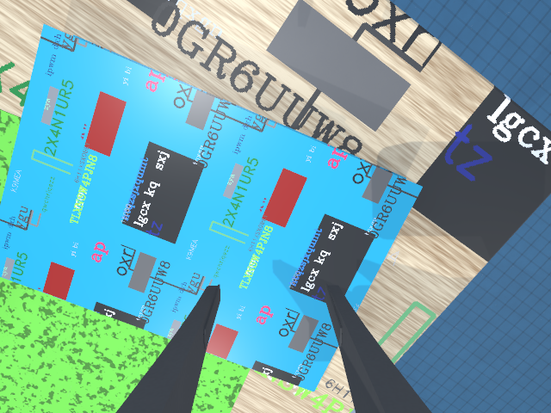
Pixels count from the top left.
**Give me the depth of pixel <169, 177>. In cm, please. Return JSON.**
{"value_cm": 20.1}

**Give me the depth of the book seen at <189, 210>. In cm, please. Return JSON.**
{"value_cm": 20.5}

**Give me the depth of pixel <182, 199>. In cm, please. Return JSON.**
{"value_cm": 20.4}

